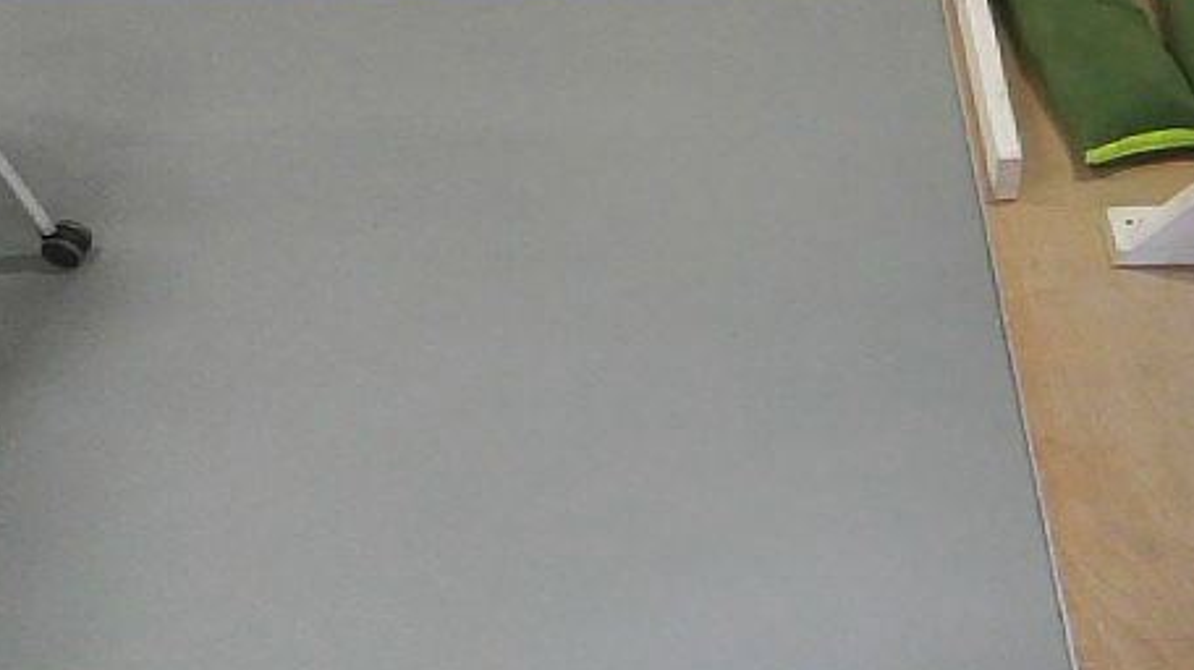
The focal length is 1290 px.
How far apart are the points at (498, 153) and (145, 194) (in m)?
0.505
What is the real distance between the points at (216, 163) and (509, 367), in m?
0.610
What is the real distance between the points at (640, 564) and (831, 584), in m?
0.214
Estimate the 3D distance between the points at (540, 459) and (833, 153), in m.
0.626
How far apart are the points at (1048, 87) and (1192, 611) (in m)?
0.799
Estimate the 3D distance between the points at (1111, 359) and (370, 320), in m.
0.940
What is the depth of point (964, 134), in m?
1.851
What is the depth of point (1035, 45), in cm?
187.7
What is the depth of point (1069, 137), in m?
1.794
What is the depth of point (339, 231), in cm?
176.3
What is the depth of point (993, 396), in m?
1.560
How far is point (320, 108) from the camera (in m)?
1.980
